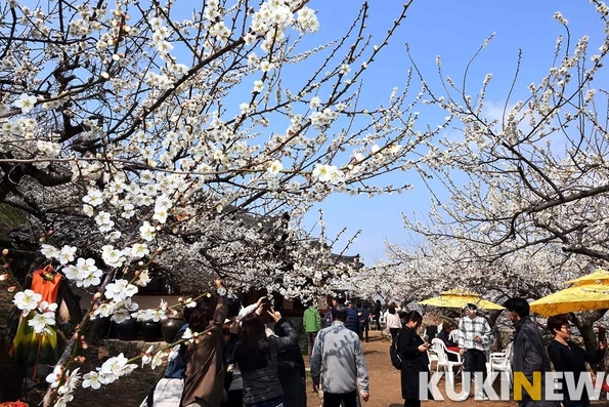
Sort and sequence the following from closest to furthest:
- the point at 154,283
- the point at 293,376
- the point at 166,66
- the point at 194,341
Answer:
the point at 166,66 → the point at 194,341 → the point at 293,376 → the point at 154,283

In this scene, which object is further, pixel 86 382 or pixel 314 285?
pixel 314 285

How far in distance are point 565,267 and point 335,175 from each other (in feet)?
32.4

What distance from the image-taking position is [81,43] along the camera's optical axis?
12.1 feet

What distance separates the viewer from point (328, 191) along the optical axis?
3.14 metres

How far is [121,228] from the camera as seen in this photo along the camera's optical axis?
14.8ft

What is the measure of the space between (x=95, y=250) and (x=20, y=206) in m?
2.49

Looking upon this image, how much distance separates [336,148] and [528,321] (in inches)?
114

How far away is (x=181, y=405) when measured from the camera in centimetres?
399

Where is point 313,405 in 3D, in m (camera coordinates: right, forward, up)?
(0.16, 8.13, -3.46)

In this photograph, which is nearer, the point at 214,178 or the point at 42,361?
the point at 214,178

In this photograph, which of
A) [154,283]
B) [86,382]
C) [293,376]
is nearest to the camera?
[86,382]

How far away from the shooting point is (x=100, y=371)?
2.29 m

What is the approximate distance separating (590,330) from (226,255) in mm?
6135

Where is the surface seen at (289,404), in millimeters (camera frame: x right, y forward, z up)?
(-161, 4954, -2099)

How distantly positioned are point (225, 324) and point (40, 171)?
2.27 metres

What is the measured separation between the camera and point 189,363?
13.4 ft

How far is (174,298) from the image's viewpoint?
49.2 ft

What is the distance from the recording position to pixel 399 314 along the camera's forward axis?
27.1 feet

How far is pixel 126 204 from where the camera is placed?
2.99 m

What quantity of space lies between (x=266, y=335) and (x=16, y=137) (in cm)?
256

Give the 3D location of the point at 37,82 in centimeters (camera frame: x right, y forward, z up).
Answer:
(-239, 416, 108)

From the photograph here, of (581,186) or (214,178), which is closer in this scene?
(214,178)
